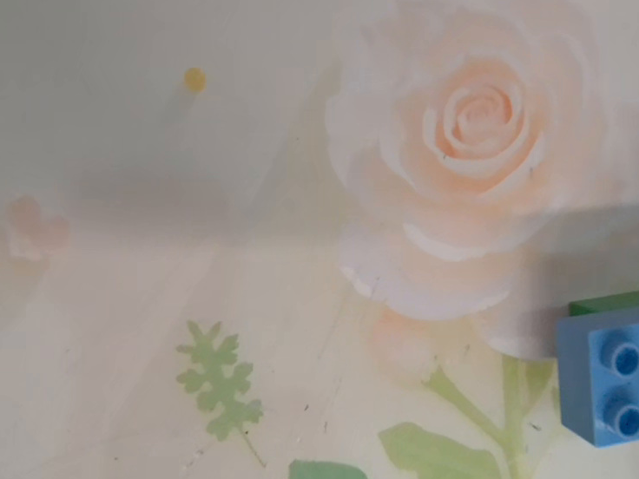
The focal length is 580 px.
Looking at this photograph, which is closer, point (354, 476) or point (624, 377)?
point (624, 377)

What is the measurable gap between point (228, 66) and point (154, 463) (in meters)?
0.115

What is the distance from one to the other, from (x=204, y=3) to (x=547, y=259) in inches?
5.11

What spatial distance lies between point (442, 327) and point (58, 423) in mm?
121

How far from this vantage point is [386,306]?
0.186 metres

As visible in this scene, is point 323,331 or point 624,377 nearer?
point 624,377

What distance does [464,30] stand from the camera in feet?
0.611

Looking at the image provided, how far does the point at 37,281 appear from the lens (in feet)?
0.579

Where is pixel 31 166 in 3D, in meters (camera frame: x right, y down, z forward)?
(-0.080, -0.018, 0.176)

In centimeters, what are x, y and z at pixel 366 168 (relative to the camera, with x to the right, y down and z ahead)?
(1.6, -2.0, 18.4)

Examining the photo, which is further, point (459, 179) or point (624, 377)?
point (459, 179)

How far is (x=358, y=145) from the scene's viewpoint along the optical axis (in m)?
0.184

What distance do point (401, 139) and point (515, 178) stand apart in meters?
0.040

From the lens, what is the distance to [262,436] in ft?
0.601

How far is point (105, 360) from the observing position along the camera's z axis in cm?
17.9

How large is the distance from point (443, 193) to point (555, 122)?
0.044 meters

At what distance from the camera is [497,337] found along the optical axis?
0.622 ft

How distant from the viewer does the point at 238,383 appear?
182 millimetres

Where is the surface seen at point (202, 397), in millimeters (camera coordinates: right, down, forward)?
(-35, 47, 181)

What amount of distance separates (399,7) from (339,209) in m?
0.061

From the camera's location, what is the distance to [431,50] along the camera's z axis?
7.30 inches
